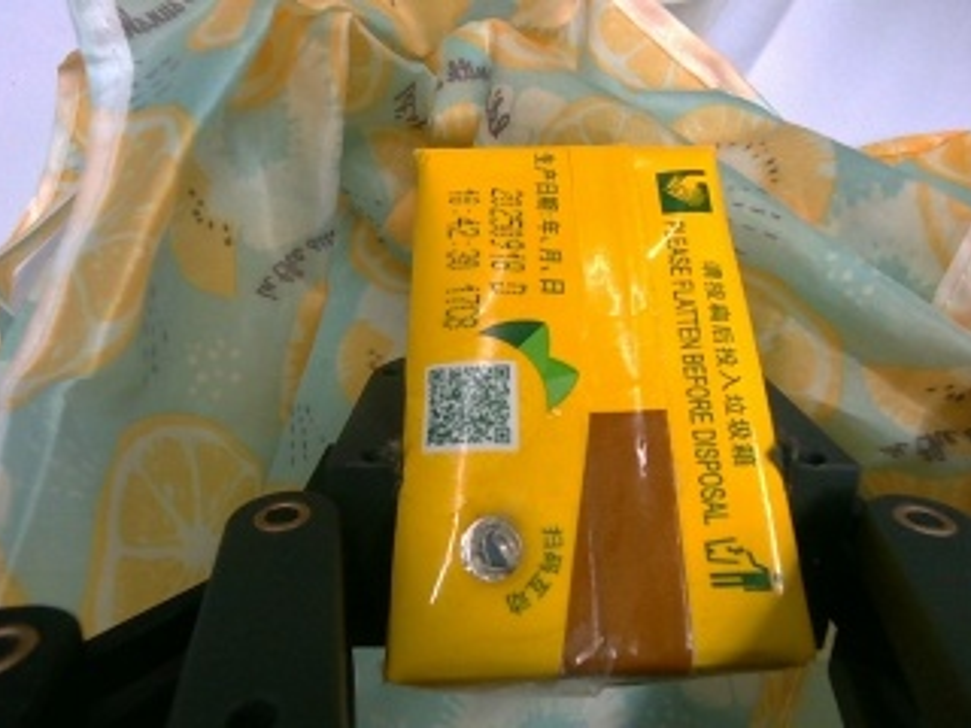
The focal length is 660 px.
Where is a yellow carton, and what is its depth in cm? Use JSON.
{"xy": [599, 559], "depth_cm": 6.9}
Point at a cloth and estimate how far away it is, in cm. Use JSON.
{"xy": [183, 323], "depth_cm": 12.0}
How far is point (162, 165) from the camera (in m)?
0.101
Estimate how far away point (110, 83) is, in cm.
11.5
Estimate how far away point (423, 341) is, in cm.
7.9
